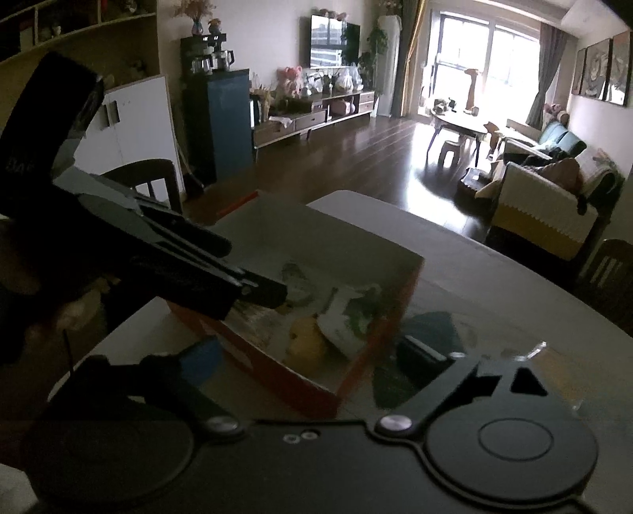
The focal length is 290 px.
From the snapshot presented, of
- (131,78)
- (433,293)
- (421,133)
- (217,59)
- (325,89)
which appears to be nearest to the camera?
(433,293)

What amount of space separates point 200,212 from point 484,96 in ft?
13.977

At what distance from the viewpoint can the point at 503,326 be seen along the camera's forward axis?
39.2 cm

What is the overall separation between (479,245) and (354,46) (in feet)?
13.192

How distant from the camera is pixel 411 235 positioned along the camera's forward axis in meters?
0.553

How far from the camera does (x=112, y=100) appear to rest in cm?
120.4

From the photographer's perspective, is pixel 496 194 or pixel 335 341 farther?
pixel 496 194

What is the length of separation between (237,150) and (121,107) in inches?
42.15

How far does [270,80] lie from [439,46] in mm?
2906

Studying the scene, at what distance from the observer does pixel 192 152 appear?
2.180 meters

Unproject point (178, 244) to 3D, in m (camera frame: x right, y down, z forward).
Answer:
(-0.069, -0.014, 0.144)

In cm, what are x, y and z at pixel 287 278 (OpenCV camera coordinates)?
(-3.4, 1.1, 44.8)

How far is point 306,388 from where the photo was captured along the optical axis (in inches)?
9.37

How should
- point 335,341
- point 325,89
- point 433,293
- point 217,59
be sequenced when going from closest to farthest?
point 335,341 < point 433,293 < point 217,59 < point 325,89

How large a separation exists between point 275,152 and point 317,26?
5.529 feet

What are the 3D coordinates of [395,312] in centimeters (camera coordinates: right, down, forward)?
(9.0, 4.4, 29.9)

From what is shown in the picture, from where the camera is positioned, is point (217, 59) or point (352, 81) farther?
point (352, 81)

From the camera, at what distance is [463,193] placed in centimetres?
225.0

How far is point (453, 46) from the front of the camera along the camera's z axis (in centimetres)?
307.2

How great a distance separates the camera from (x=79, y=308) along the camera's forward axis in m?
0.135

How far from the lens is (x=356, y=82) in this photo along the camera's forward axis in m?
3.320

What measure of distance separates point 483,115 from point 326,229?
14.688ft

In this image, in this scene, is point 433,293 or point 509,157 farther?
point 509,157
